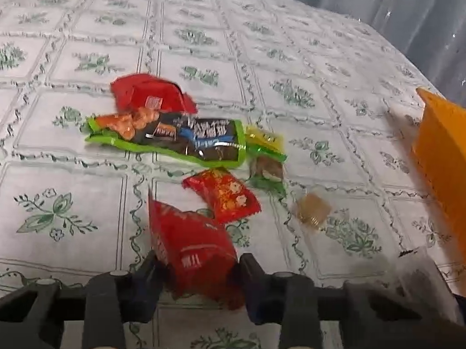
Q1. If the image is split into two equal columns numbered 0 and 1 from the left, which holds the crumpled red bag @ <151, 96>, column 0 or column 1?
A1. column 0

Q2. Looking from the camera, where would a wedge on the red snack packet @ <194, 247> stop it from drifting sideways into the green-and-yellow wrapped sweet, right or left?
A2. right

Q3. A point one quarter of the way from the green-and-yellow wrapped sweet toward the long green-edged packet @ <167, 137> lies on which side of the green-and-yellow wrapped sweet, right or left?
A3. left

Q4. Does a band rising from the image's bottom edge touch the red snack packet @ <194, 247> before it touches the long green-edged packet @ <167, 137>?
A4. yes

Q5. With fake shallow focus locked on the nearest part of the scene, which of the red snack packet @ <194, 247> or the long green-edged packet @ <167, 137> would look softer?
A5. the long green-edged packet

